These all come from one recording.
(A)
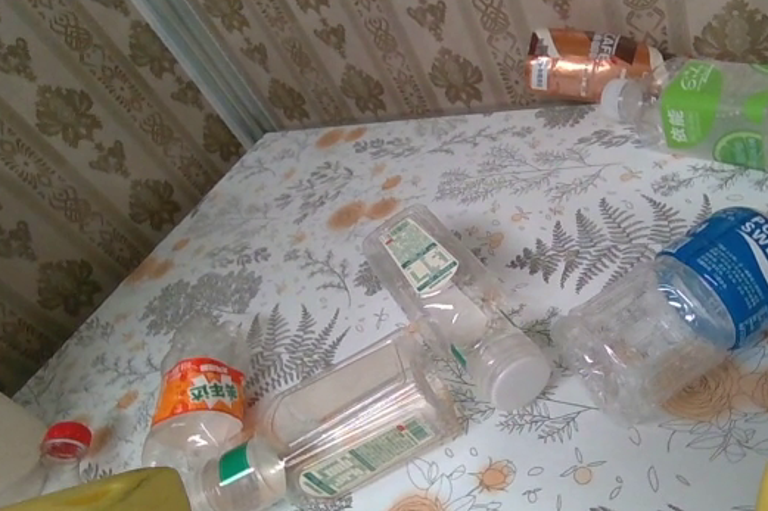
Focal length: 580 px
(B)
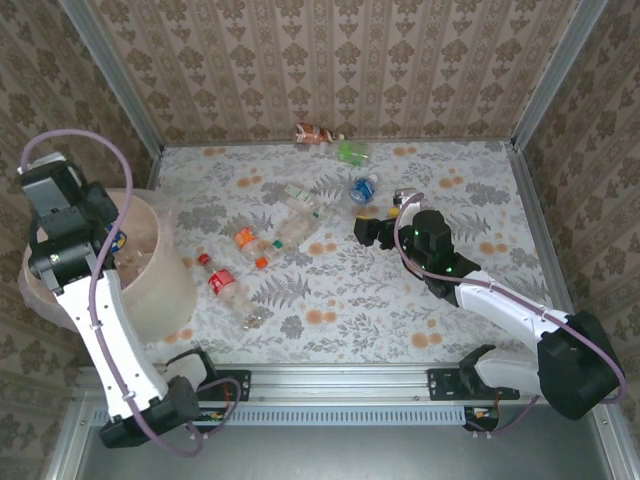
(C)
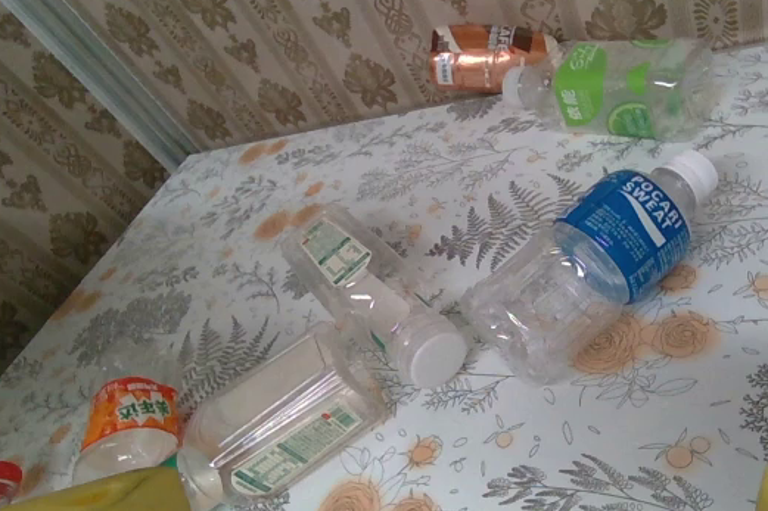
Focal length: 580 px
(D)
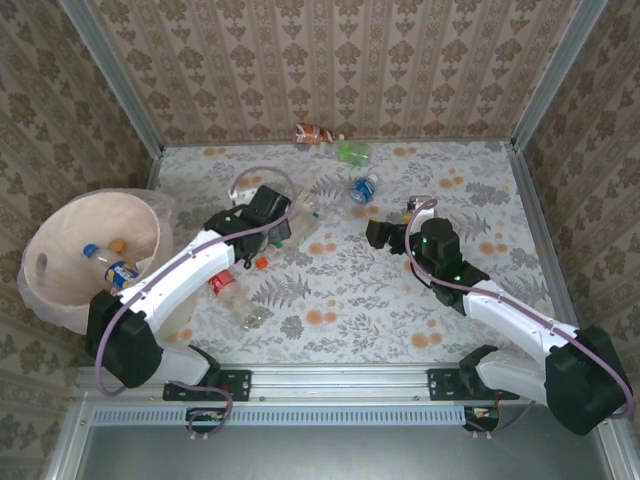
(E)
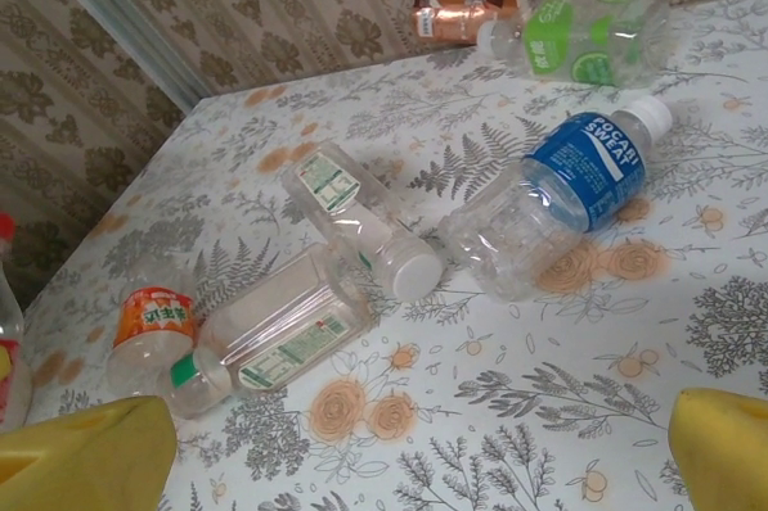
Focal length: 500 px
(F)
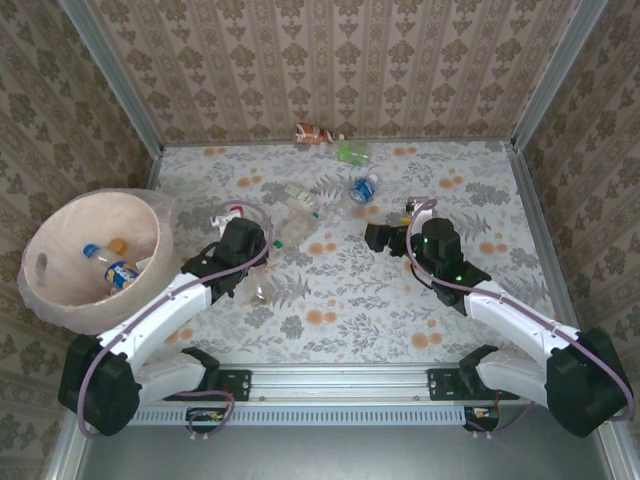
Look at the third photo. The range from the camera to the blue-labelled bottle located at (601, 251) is 29.1 cm.
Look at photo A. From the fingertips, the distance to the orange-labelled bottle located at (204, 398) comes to 33.9 cm.
